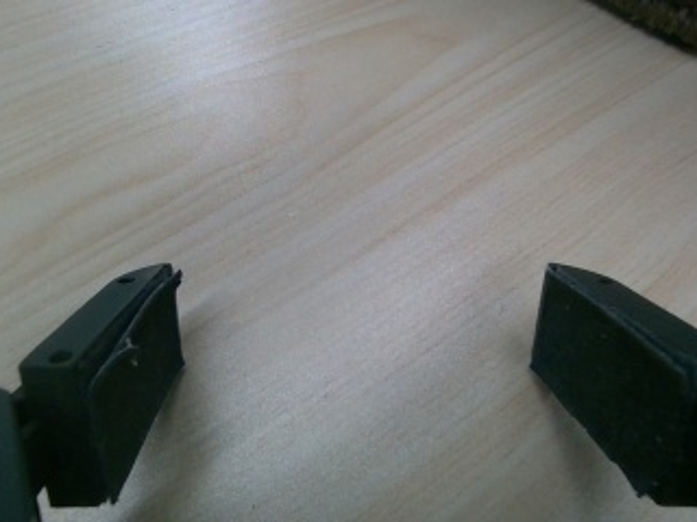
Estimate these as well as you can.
which nearer the point at (353, 172) vs the point at (576, 362)	The point at (576, 362)
which nearer the point at (615, 383) vs the point at (343, 483)	The point at (615, 383)
which nearer the point at (114, 88) vs the point at (81, 272)	The point at (81, 272)
estimated 3D distance, the point at (576, 362) to the point at (343, 483)	6.4 cm
Euclidean the point at (353, 172)–the point at (81, 272)	9.5 cm
camera-to-point at (225, 425) distance	12.3 cm
